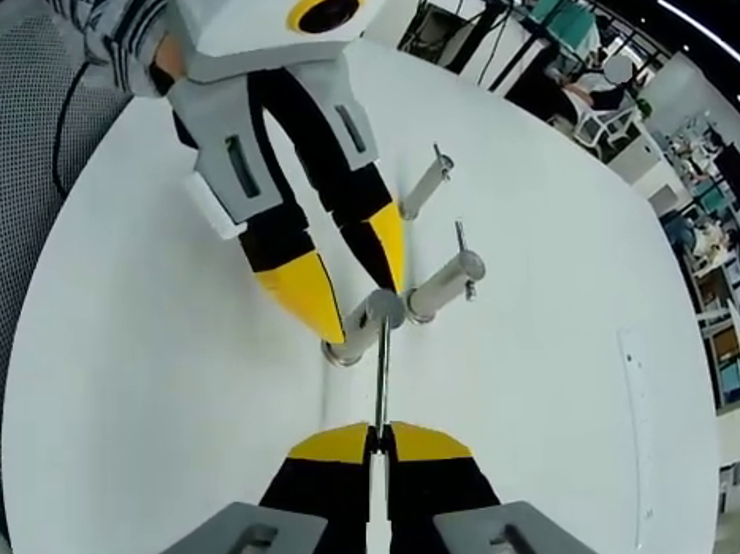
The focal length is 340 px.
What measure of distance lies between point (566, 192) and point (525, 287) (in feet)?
0.836

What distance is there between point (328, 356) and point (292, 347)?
0.022 m

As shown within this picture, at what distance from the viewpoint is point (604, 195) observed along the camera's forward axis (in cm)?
52.8

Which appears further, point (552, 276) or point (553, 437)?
point (552, 276)

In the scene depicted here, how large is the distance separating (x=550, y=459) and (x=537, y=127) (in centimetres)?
55.4

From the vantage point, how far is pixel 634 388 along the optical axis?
0.307 meters

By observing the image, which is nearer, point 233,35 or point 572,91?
point 233,35

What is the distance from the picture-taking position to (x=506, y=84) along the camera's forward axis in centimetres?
177.8

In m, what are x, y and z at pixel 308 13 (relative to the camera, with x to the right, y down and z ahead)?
(-0.019, -0.085, 0.083)

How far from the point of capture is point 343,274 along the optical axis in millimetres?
222

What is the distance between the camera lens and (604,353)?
0.305m

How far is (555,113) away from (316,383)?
7.928 feet

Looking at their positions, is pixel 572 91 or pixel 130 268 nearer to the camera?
pixel 130 268

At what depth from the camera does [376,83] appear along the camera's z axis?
1.194 ft

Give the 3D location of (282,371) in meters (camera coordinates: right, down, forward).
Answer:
(-0.048, 0.053, 0.178)

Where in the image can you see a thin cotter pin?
(381, 372)

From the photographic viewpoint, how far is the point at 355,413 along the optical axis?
182 millimetres

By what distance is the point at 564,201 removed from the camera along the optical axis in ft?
1.377
